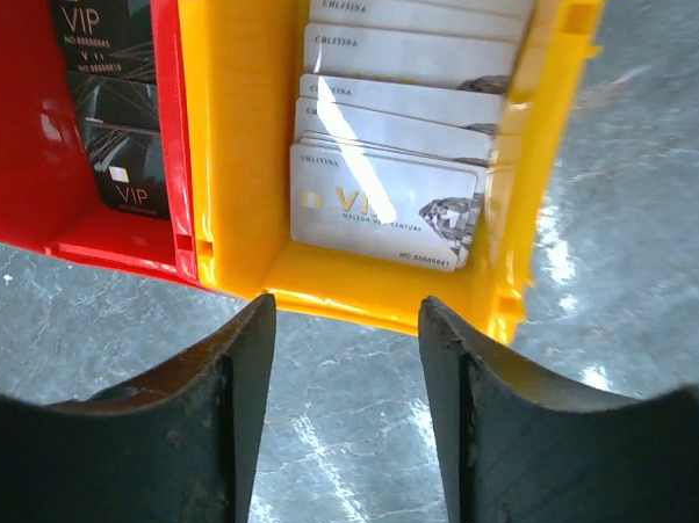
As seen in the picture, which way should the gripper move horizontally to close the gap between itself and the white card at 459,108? Right
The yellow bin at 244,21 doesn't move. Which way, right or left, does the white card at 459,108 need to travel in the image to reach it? Left
